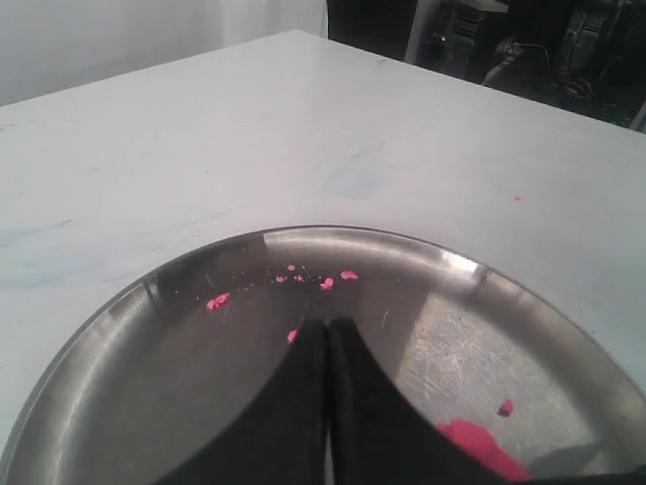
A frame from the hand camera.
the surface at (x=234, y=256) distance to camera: 276mm
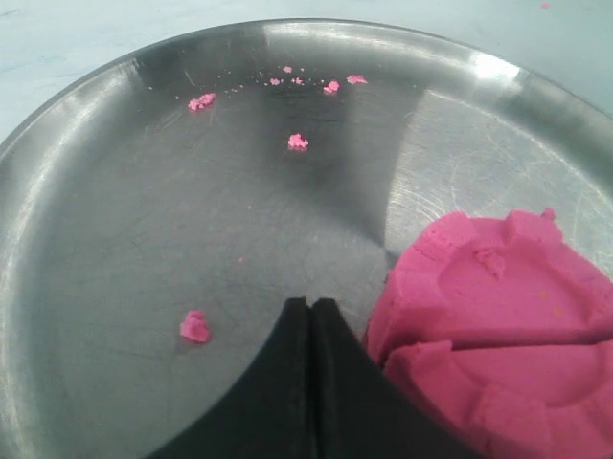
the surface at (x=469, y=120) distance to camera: 221mm
